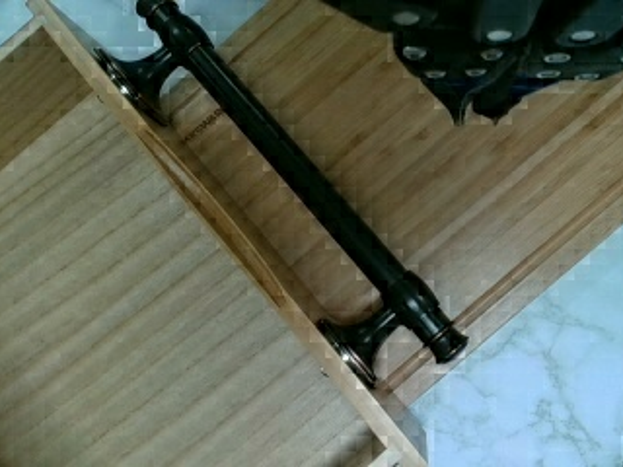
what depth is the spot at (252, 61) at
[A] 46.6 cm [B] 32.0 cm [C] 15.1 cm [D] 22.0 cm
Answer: [A]
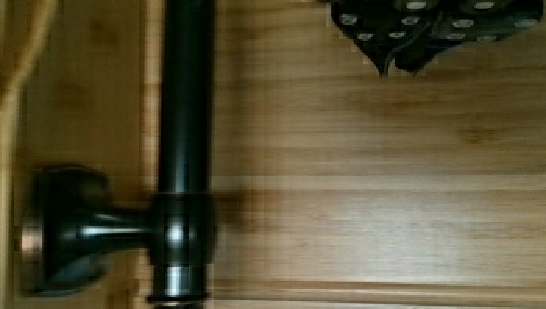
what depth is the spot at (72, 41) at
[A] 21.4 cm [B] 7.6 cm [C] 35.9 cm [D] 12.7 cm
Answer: [A]
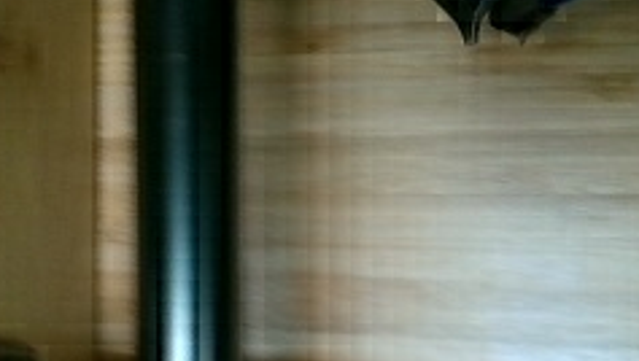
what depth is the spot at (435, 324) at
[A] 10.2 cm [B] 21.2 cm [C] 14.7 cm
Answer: [B]
